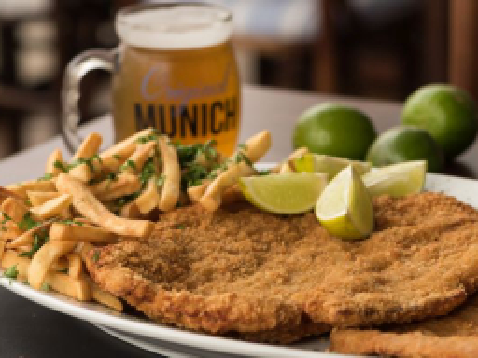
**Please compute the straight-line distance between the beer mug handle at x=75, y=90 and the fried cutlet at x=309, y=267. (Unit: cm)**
About 33.1 cm

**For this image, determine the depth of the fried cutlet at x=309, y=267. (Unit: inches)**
About 33.7 in

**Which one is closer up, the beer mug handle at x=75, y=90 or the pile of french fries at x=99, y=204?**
The pile of french fries

